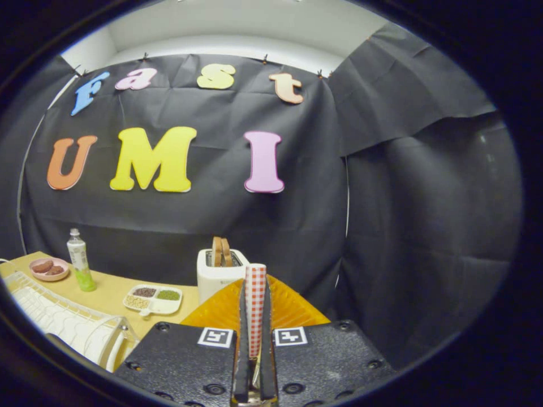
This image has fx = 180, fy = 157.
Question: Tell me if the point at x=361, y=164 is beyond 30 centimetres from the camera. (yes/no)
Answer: Yes

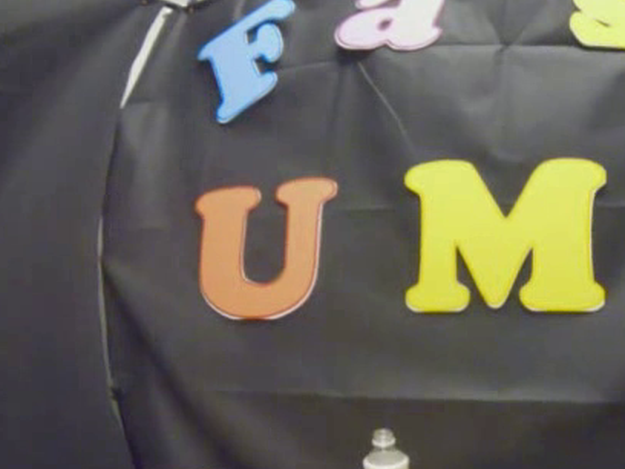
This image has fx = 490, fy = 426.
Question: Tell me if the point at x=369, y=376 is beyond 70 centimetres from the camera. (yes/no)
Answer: Yes

